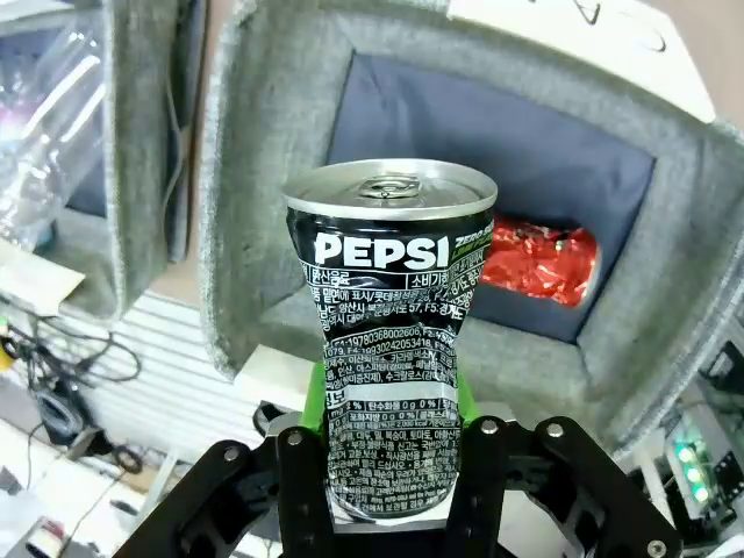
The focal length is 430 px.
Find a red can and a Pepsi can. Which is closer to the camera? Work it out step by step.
Red can: pixel (536, 264), depth ≈ 23.9 cm
Pepsi can: pixel (388, 337), depth ≈ 11.9 cm
Compare the depths: 11.9 < 23.9
Closer: Pepsi can
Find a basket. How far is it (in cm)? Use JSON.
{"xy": [273, 176], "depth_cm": 24.9}
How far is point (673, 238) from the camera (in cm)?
23.3
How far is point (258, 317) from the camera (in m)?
0.295
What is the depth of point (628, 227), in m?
0.258
